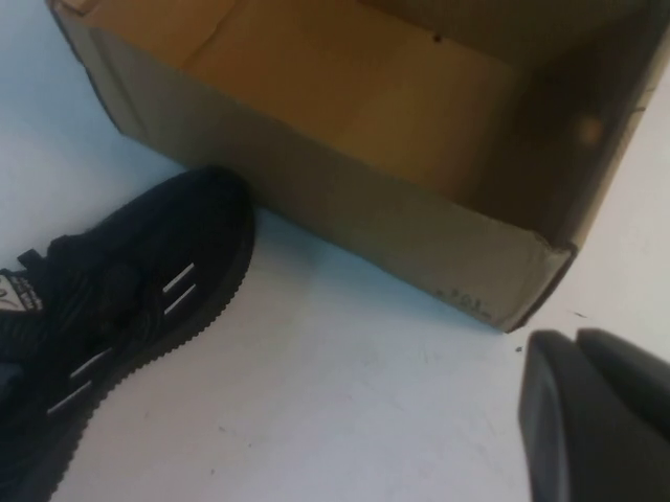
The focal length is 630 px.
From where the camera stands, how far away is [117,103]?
43.1 centimetres

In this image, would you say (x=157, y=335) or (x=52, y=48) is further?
(x=52, y=48)

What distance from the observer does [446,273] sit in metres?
0.37

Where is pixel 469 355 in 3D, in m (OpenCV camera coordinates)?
(0.090, 0.061, 0.395)

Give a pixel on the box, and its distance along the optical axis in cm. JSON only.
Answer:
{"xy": [345, 209], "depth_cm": 36.7}

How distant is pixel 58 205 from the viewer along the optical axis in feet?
1.47

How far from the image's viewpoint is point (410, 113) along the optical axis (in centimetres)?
47.2

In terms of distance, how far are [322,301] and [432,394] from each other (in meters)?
0.09

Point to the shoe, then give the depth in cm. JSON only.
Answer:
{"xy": [127, 294], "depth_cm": 34.7}

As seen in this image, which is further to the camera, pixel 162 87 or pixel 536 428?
pixel 162 87

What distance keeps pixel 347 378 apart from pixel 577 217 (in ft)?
0.56

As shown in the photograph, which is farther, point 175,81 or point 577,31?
point 577,31

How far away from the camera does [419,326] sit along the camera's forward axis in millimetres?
403

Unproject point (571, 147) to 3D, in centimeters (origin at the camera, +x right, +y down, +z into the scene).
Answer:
(17.5, -7.9, 45.4)

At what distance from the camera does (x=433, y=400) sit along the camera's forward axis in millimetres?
383

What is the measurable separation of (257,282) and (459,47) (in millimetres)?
248

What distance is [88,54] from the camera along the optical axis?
39.0 centimetres

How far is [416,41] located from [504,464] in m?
0.32

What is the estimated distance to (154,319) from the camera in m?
0.35
